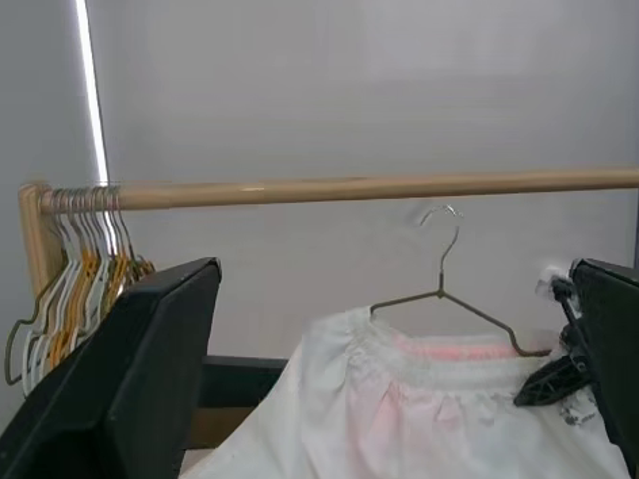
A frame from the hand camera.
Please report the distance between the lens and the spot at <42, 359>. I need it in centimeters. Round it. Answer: 57 cm
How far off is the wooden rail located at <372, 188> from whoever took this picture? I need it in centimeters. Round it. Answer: 63 cm
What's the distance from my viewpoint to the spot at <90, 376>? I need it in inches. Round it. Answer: 3 in
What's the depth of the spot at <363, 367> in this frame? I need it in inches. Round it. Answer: 20 in
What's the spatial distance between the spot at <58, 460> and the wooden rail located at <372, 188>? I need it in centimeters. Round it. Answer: 58 cm
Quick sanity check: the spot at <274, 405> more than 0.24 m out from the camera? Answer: yep
